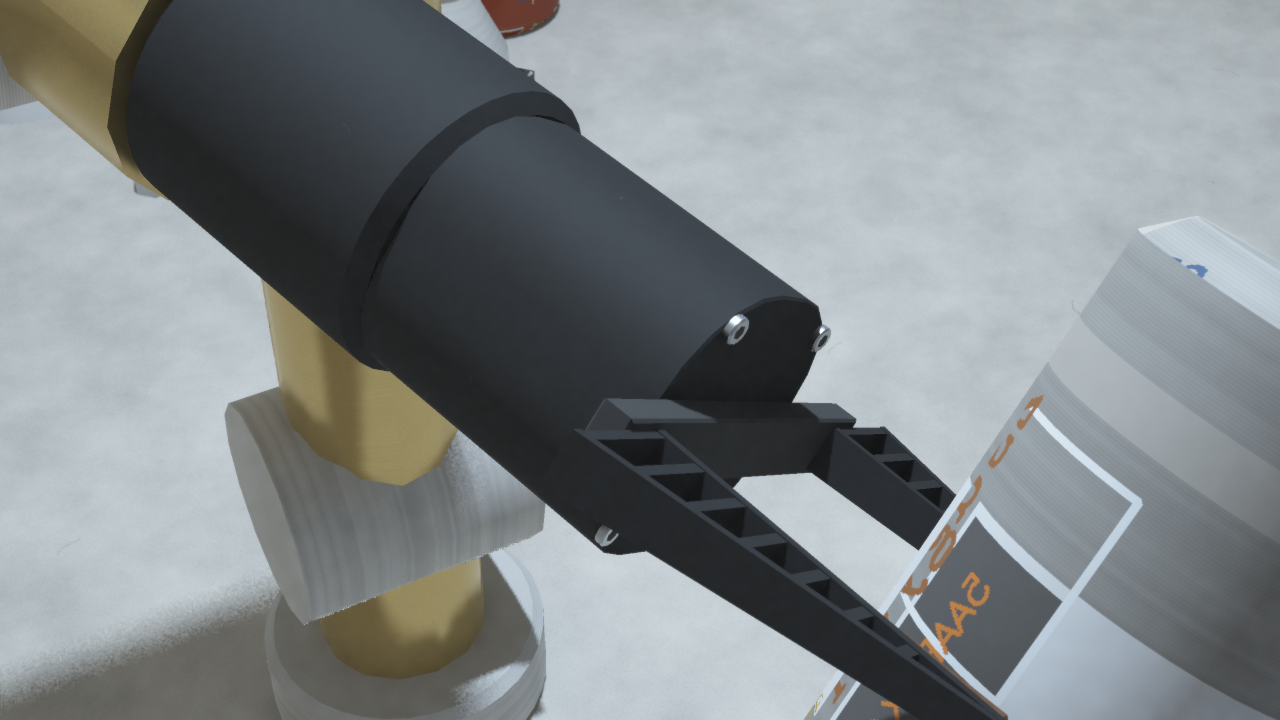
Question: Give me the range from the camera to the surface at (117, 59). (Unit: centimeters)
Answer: 32.7 centimetres.

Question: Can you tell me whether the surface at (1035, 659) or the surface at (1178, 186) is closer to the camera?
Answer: The surface at (1035, 659).

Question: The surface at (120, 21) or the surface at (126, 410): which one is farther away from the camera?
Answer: The surface at (126, 410).

